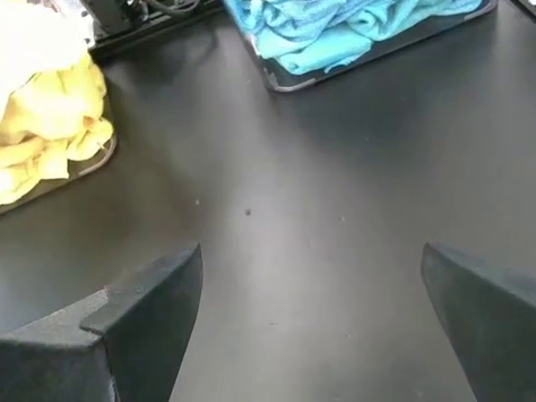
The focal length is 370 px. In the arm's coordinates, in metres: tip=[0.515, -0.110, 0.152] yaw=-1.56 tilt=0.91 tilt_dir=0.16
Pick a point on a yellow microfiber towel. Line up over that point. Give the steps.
Yellow microfiber towel: pixel (18, 135)
Where the gripper would land: (343, 350)
Error right in the picture: about -0.241 m
Error up in the picture: about 0.160 m
Picture right, in the arm's axes = (cos(yaw), sin(yaw)) = (cos(-1.56), sin(-1.56)) = (0.011, -1.000)
Picture up, in the arm's axes = (-sin(yaw), cos(yaw)) = (1.000, 0.011)
Move = error right * picture right + error up * picture up = -0.241 * (0.011, -1.000) + 0.160 * (1.000, 0.011) = (0.157, 0.243) m
New position = tip + move = (0.515, -0.110) + (0.157, 0.243) = (0.672, 0.133) m
Length of the move = sqrt(0.157^2 + 0.243^2) = 0.289 m
Lined up already (within 0.02 m)? 0.289 >= 0.02, so no
